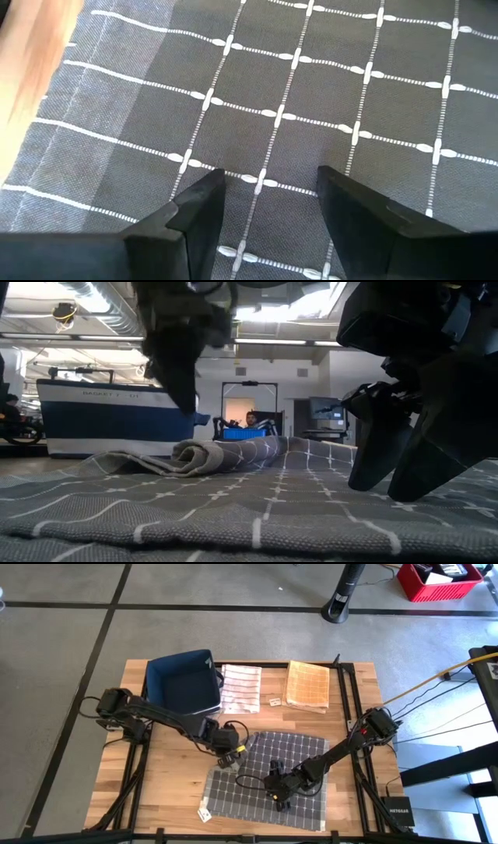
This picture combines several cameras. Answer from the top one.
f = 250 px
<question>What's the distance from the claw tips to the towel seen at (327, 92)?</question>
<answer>Around 5.0 cm.</answer>
